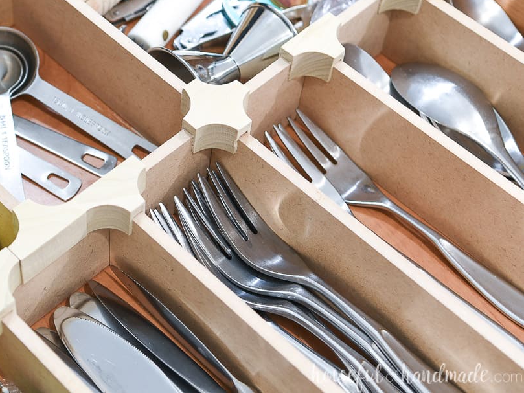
**Find the depth of the plywood divider strip at pixel (99, 56).**
roughly 76.3 centimeters

**Tell me how far into the scene the stainless steel fork at pixel (285, 291) sits, measured from the camera.**
roughly 68.4 centimeters

**Quick one: how much further out is the spot at pixel (62, 159) than the spot at pixel (27, 245)?**
roughly 10.9 centimeters

**Tell me the distance from the camera to the measuring spoon at pixel (56, 94).**
roughly 76.9 centimeters

**how far away is the spot at pixel (384, 152) from the camera in this shot**
roughly 75.0 centimeters

**Please tell me the depth of the spot at pixel (22, 25) as seen from the camera.**
roughly 81.0 centimeters

